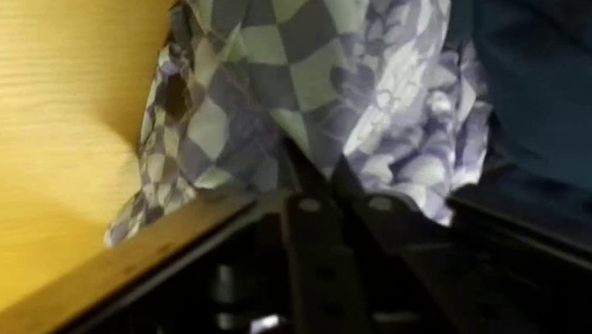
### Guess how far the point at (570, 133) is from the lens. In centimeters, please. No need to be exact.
I'd say 26 cm.

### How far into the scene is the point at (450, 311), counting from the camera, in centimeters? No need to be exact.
The point at (450, 311) sits about 9 cm away.

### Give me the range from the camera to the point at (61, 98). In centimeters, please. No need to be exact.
Its depth is about 35 cm.

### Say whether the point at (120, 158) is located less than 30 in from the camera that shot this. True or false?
true

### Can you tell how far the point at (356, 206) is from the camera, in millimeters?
Close to 134 mm.

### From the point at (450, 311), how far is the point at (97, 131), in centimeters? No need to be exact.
The distance is about 32 cm.

